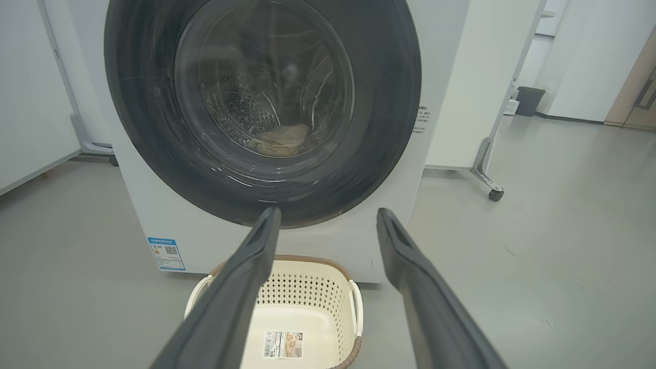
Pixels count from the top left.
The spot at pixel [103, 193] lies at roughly 98.1cm from the camera.
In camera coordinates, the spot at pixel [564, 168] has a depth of 152.6cm.
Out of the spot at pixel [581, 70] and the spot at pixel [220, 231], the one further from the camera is the spot at pixel [581, 70].
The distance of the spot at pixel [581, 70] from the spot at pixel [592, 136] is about 101.6cm.
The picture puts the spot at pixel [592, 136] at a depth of 238.0cm.
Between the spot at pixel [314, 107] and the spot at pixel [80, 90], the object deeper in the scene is the spot at pixel [80, 90].
